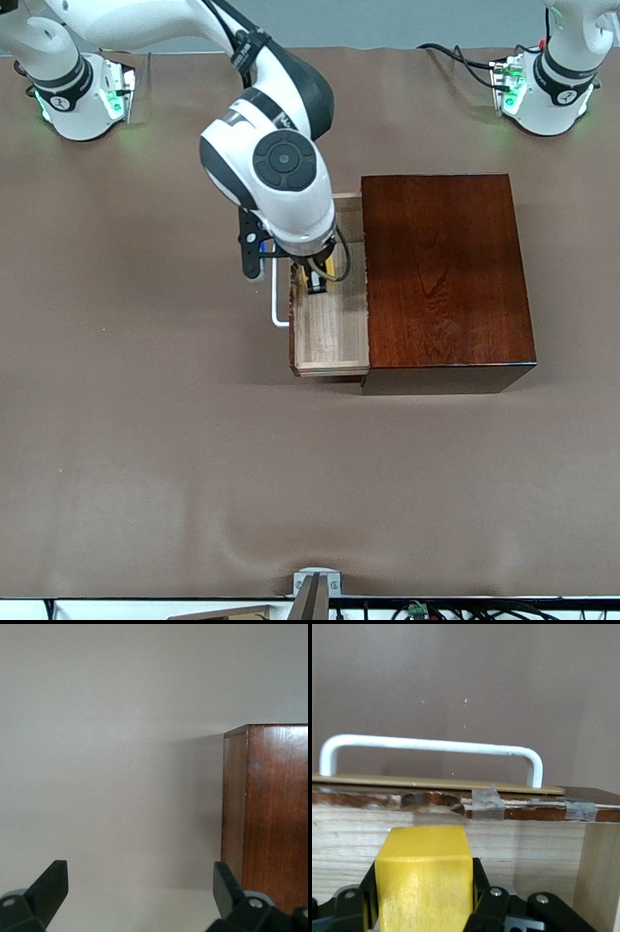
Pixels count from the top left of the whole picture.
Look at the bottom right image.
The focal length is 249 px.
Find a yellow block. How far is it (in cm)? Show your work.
Position in the image: (423, 877)
Endpoints: (375, 878), (472, 878)
Size in pixels = 472 − 375 = 97 px
True size ≈ 4.8 cm
Distance = focal length × true size ÷ size in pixels = 249 × 4.8 ÷ 97 = 12.3 cm
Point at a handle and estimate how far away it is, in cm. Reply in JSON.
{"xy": [429, 746], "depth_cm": 17.8}
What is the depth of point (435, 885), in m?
0.123
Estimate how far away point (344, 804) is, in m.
0.145
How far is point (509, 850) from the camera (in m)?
0.230
